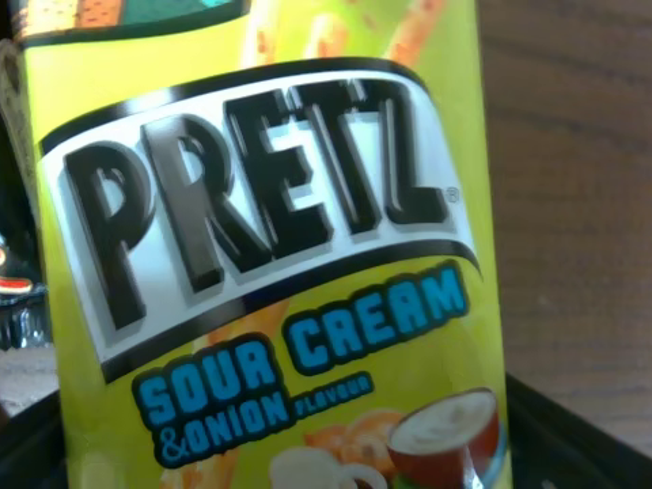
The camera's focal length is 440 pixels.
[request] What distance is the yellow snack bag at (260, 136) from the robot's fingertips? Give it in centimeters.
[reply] about 5.9 cm
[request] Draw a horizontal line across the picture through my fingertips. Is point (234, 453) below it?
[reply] yes
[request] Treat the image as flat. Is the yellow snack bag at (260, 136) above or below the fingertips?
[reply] above
